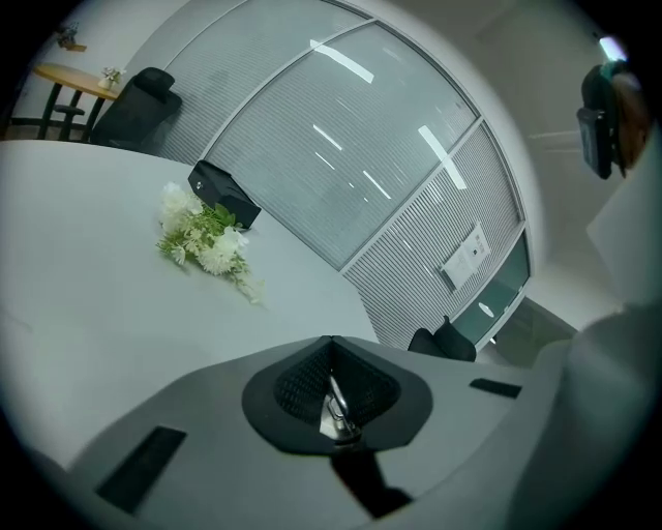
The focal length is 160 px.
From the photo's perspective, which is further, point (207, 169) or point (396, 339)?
point (396, 339)

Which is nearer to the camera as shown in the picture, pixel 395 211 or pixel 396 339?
pixel 395 211

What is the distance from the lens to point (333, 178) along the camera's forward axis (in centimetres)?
77.6

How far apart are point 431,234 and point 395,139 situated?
626 millimetres

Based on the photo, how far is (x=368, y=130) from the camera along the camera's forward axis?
0.695 m

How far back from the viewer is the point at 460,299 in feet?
3.509

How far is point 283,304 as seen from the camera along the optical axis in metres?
0.311

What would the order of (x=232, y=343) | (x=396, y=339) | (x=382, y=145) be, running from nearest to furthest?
(x=232, y=343) < (x=382, y=145) < (x=396, y=339)

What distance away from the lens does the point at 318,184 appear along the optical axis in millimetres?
781

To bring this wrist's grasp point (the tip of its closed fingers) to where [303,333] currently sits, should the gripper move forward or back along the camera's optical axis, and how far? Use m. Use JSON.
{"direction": "forward", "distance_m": 0.174}

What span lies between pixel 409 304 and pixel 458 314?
554 mm

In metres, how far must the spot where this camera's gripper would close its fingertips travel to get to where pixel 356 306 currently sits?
0.560

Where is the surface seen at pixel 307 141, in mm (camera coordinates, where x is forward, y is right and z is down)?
(701, -115, -641)

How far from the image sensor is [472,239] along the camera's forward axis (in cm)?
90.3

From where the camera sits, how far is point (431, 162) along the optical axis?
760 millimetres

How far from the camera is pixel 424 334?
63.8 cm

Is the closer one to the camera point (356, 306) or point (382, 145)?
point (356, 306)

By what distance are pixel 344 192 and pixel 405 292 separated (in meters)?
0.776

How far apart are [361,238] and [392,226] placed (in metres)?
0.204

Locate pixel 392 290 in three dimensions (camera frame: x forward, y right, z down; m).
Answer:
(1.004, 0.428, 0.193)

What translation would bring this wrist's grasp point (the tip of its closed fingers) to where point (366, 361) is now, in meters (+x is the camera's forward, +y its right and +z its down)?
(-0.038, 0.011, -0.001)

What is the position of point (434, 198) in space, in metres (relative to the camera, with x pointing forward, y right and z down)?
(0.831, 0.664, -0.402)

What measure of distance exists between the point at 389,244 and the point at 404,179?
400mm

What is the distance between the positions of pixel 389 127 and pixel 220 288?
1.065 metres

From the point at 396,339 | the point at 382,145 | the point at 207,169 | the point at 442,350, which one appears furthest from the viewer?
the point at 396,339

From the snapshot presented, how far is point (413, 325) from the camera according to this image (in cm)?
111.0

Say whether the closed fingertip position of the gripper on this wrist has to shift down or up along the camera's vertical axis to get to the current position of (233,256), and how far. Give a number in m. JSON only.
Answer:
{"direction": "up", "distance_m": 0.063}
